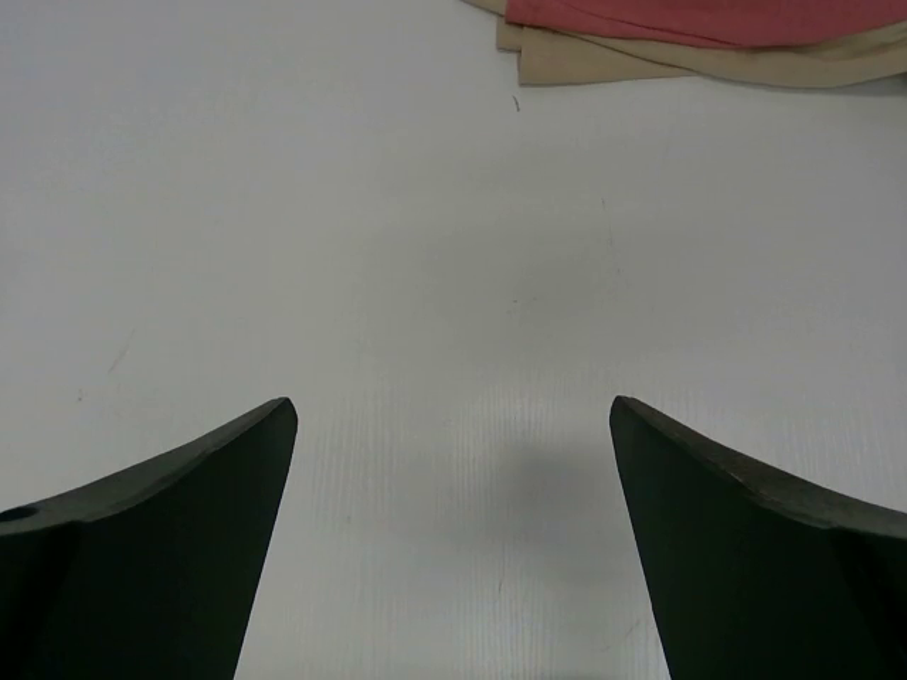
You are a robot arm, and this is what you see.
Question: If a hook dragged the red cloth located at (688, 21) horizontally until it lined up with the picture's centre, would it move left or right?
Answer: left

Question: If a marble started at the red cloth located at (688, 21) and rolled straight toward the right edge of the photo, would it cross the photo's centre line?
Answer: no

